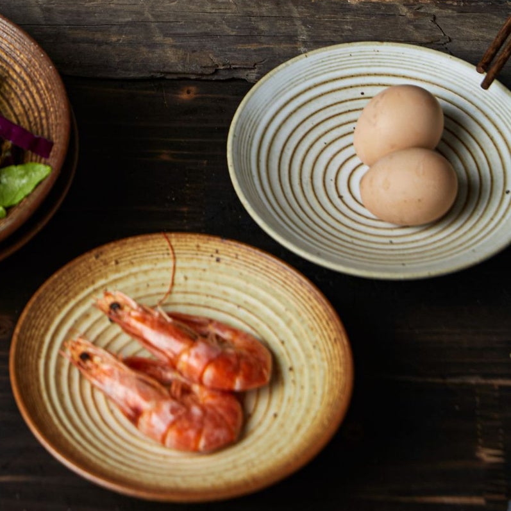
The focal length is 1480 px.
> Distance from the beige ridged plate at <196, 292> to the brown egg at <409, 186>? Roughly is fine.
Around 0.13 metres.
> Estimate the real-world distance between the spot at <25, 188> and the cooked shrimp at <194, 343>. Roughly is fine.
About 0.13 metres, straight-line.
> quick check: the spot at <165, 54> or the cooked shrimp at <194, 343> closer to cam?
Pretty sure it's the cooked shrimp at <194, 343>.
